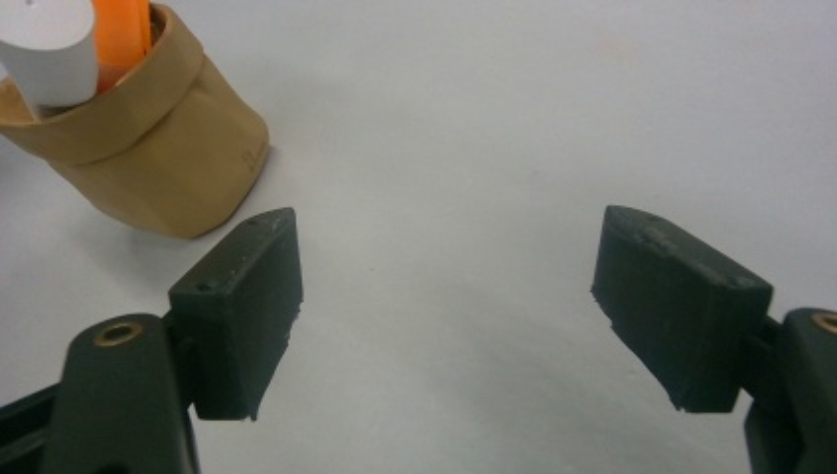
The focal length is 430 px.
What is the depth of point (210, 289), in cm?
6.8
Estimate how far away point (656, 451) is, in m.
0.124
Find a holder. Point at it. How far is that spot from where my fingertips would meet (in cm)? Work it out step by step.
Where the fingertips would meet: at (451, 261), depth ≈ 11.2 cm
Holder: at (158, 149), depth ≈ 16.5 cm
Forward = object depth - fingertip depth = 16.5 - 11.2 = 5.3 cm
Right of the fingertips ≈ -10.9 cm
Down from the fingertips ≈ -4.0 cm
Distance = √(forward² + right² + down²) = √(5.3² + (-10.9)² + (-4.0)²) = 12.8 cm
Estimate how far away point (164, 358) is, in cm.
6.0
